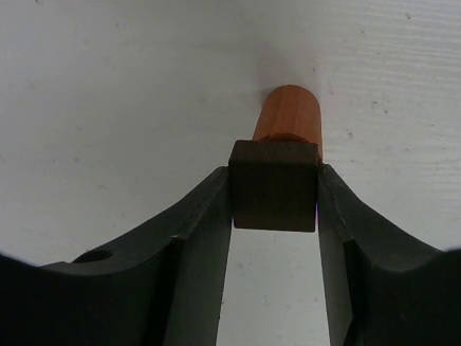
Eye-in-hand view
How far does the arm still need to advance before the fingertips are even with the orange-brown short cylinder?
3.1 centimetres.
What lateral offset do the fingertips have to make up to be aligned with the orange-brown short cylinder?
0.5 centimetres to the right.
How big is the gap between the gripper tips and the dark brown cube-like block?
1.1 centimetres.
